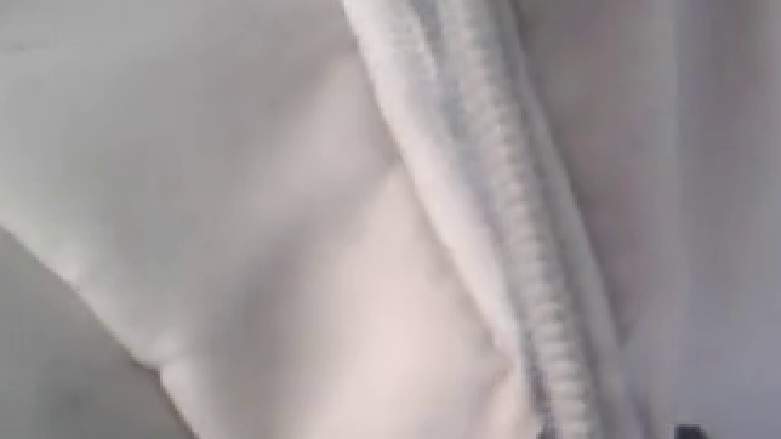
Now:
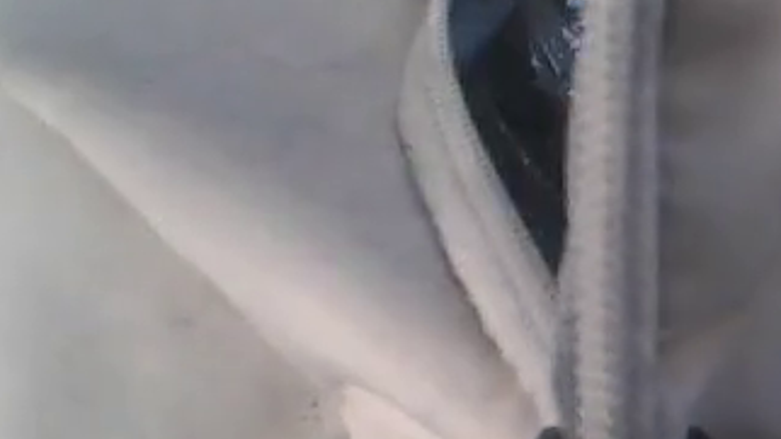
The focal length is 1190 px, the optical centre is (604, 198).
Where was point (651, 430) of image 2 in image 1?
moved
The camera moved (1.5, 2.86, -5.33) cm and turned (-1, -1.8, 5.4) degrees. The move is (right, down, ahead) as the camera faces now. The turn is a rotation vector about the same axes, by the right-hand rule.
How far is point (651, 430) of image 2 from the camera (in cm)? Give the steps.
In image 1: it moved, so can't triangulate
Depth by eye ≈ 10.4 cm
